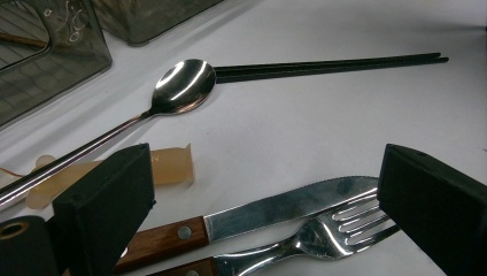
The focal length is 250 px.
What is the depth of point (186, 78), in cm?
17.2
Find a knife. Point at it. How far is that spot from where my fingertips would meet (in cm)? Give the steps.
Where the fingertips would meet: at (264, 154), depth ≈ 11.4 cm
Knife: at (276, 213), depth ≈ 12.5 cm
Ahead = object depth − fingertip depth = 12.5 − 11.4 = 1.1 cm
Right of the fingertips ≈ 0.7 cm
Down from the fingertips ≈ 3.0 cm
Total distance = √(ahead² + right² + down²) = √(1.1² + 0.7² + 3.0²) = 3.3 cm
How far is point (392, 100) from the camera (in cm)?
19.6
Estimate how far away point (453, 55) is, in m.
0.249
